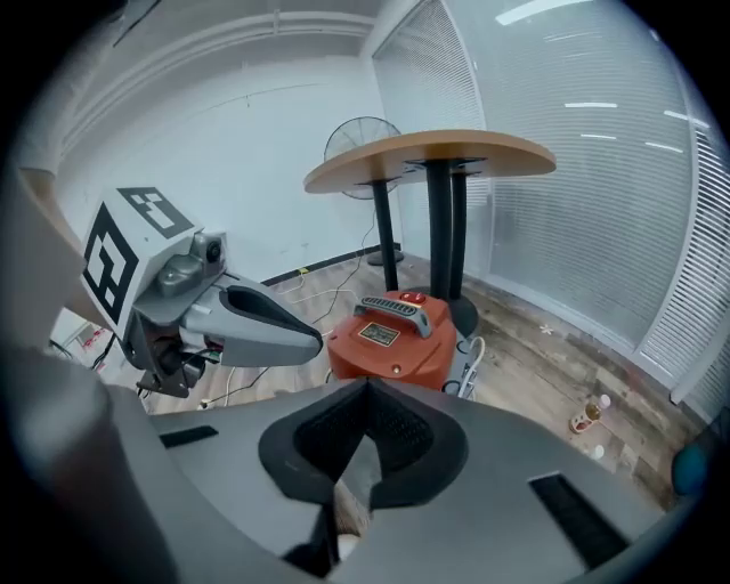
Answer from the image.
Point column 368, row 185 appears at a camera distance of 0.800 meters.
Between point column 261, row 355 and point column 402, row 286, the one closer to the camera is point column 261, row 355.
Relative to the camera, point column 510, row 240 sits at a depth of 0.884 meters.
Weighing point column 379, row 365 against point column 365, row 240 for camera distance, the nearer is point column 379, row 365.
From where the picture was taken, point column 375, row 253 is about 2.057 meters away.
